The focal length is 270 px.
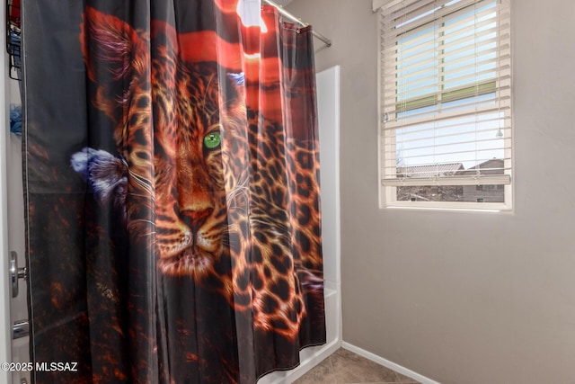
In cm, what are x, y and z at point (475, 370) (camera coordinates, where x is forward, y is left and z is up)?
(125, -86, -81)

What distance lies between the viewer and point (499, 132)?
119 cm

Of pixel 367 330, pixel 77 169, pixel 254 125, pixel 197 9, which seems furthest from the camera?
pixel 367 330

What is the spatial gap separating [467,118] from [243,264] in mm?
1214

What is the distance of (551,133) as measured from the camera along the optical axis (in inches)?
41.7

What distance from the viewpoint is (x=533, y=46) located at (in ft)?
3.58

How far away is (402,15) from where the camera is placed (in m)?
1.47

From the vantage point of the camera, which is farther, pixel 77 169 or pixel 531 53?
pixel 531 53

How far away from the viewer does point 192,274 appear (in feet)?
3.43

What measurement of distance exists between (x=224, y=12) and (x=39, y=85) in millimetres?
707

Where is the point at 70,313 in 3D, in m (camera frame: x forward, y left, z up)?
(0.82, 0.65, -0.36)

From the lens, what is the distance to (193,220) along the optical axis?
1056 mm

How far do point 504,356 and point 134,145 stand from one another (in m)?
1.67

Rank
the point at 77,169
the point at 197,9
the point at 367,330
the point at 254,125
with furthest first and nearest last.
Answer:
the point at 367,330 → the point at 254,125 → the point at 197,9 → the point at 77,169

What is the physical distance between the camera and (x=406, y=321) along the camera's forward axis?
4.77 ft

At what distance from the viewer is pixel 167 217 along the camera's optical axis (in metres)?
0.99

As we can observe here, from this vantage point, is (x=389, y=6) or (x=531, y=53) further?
(x=389, y=6)

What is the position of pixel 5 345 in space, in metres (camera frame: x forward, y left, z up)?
(0.58, 0.60, -0.33)

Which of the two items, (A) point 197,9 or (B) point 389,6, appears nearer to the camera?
(A) point 197,9

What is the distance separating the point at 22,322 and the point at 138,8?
3.25ft

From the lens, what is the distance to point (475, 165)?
126 centimetres

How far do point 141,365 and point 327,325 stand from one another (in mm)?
1107

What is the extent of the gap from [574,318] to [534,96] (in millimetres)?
861
